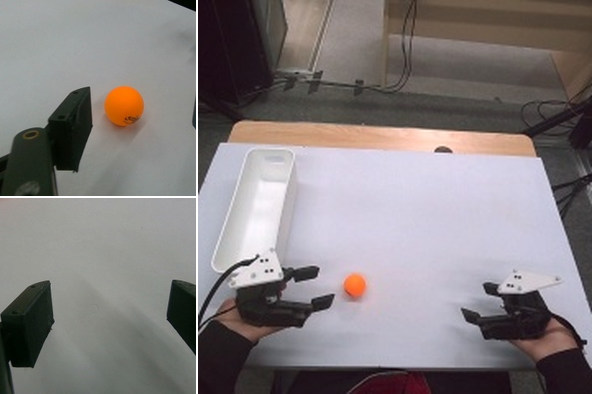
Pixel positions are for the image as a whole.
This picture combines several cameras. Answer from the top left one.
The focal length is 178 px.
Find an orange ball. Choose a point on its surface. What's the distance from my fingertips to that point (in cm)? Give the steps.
Where the fingertips would meet: pixel (140, 101), depth ≈ 11.2 cm
Orange ball: pixel (123, 105), depth ≈ 16.6 cm
Ahead = object depth − fingertip depth = 16.6 − 11.2 = 5.4 cm
Right of the fingertips ≈ -1.1 cm
Down from the fingertips ≈ 0.5 cm
Straight-line distance = √(ahead² + right² + down²) = √(5.4² + (-1.1)² + 0.5²) = 5.5 cm
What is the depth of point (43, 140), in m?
0.066
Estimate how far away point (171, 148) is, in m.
0.184
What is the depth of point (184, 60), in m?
0.309
